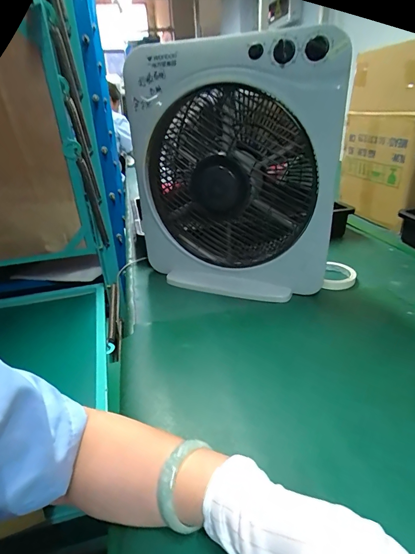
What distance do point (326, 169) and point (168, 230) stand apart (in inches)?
12.25

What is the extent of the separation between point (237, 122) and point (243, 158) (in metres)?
0.06

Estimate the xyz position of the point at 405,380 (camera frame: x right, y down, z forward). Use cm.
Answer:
(26.2, 13.6, 45.9)

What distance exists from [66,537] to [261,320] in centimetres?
51.8

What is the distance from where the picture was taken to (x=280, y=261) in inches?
25.49

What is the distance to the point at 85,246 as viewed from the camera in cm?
88.1

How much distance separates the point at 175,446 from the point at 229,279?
1.293ft

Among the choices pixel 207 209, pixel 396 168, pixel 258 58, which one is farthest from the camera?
pixel 396 168

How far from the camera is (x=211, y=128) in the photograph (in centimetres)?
55.9

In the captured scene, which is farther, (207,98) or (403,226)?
(403,226)

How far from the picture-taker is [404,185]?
2.765 feet

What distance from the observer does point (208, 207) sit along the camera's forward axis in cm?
61.1

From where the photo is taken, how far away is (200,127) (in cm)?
57.2

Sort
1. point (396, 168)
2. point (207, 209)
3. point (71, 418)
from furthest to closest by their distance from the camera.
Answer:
point (396, 168) → point (207, 209) → point (71, 418)

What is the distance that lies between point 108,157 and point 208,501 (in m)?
0.79

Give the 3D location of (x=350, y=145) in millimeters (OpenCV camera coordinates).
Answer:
(401, -369, 975)

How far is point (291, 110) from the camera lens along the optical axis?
0.51 metres

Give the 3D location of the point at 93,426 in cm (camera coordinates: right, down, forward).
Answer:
(-11.2, 14.7, 34.1)

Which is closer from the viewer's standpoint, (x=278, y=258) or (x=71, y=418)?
(x=71, y=418)

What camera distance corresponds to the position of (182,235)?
26.78 inches

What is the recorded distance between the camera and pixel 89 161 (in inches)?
30.50

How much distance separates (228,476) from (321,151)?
508mm

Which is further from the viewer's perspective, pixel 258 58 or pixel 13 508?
pixel 258 58
